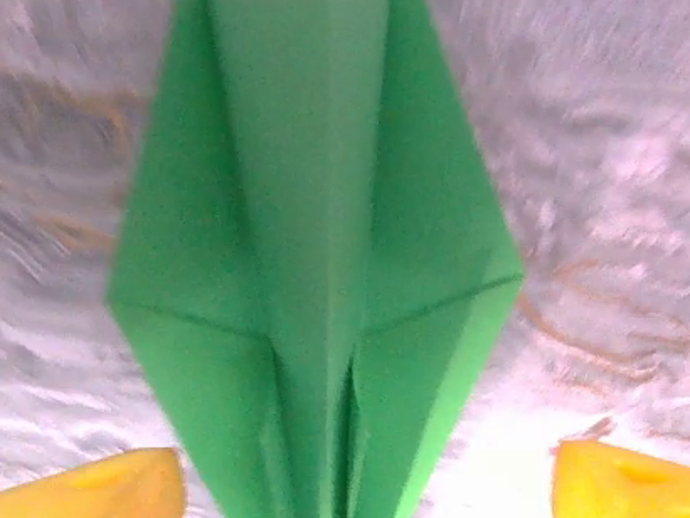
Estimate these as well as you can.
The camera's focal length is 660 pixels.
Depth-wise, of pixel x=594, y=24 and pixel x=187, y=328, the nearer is pixel x=187, y=328.
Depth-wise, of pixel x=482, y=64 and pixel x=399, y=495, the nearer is pixel x=399, y=495.
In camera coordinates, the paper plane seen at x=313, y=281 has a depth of 6.7 inches.
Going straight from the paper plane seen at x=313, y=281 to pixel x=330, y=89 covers 1.9 inches.
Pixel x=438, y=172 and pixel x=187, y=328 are 3.2 inches apart.
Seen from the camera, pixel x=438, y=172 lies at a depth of 7.3 inches.
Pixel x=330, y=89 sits 6.3 inches from the camera.
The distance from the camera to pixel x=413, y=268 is 7.1 inches.
